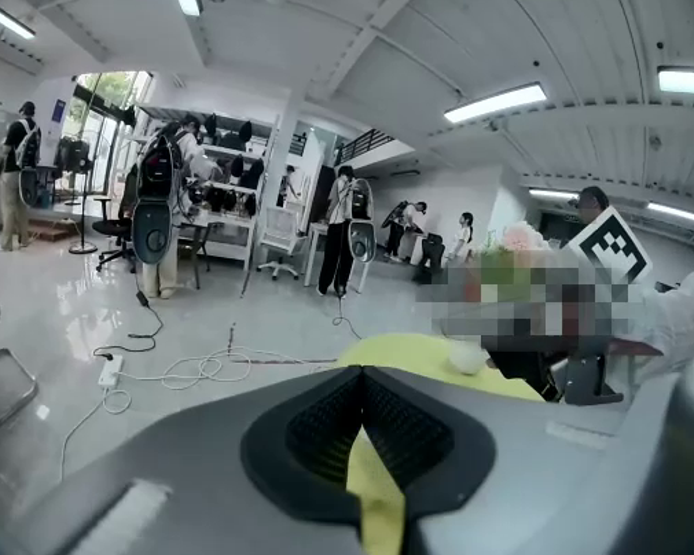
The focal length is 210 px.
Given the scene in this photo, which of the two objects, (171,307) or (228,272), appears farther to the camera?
(228,272)

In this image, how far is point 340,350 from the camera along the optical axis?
148.2 cm

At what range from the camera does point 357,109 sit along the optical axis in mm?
2709

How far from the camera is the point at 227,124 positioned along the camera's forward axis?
2.011 metres

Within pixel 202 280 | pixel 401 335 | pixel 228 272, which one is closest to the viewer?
pixel 401 335

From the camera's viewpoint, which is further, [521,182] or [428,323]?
[521,182]

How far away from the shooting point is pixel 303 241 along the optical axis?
2.690 m

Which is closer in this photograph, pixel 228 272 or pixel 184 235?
pixel 184 235

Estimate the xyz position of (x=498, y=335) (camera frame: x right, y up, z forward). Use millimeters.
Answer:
(123, -49, 143)

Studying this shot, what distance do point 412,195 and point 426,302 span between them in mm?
3232

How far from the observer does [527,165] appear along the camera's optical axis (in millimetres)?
2728

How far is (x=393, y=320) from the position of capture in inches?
86.74

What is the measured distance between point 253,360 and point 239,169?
208.8cm

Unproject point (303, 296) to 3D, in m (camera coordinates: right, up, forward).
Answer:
(-0.485, -0.205, 2.260)

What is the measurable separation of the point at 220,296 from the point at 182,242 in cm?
86.2

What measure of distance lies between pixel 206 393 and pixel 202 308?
0.870m

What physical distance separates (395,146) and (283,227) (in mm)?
3490

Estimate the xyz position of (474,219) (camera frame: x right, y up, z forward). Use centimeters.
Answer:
(252.2, 115.2, 359.0)

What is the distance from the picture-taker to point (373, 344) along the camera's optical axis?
47.0 centimetres

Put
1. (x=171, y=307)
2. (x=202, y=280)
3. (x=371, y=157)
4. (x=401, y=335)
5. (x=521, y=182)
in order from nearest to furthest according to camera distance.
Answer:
(x=401, y=335) → (x=171, y=307) → (x=202, y=280) → (x=521, y=182) → (x=371, y=157)

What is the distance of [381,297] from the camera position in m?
2.854

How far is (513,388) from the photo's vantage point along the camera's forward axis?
0.373 m

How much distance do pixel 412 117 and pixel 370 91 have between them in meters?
0.849
